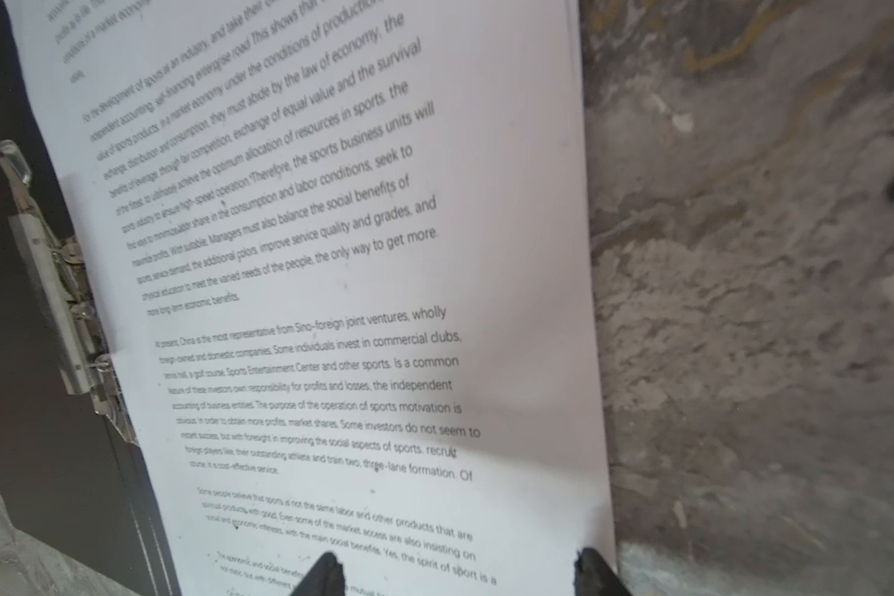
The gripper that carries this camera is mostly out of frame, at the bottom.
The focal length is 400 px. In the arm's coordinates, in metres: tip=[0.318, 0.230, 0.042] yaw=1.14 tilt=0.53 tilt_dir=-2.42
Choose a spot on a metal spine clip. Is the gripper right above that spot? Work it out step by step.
Metal spine clip: pixel (52, 257)
Spot straight below the gripper: (490, 508)
Gap right in the picture ≈ -0.206 m
Gap up in the picture ≈ 0.064 m
Picture right, in the arm's axes = (cos(yaw), sin(yaw)) = (cos(1.14), sin(1.14)) = (0.418, 0.909)
Picture up, in the arm's axes = (-sin(yaw), cos(yaw)) = (-0.909, 0.418)
Move = gap right * picture right + gap up * picture up = -0.206 * (0.418, 0.909) + 0.064 * (-0.909, 0.418) = (-0.144, -0.161) m
Target = tip + move = (0.318, 0.230) + (-0.144, -0.161) = (0.174, 0.069) m
Distance to move = sqrt((-0.144)^2 + (-0.161)^2) = 0.216 m
Lined up (within 0.02 m)? 0.216 >= 0.02, so no
